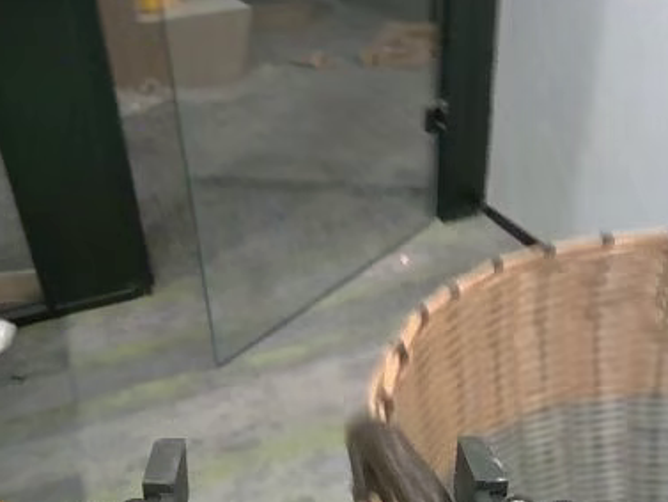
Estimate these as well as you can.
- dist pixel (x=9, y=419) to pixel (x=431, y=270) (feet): 3.8
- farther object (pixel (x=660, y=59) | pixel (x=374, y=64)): pixel (x=374, y=64)
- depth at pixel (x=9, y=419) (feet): 5.0
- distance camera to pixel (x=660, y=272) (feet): 1.4
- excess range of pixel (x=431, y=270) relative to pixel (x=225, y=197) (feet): 1.3
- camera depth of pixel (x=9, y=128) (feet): 5.1
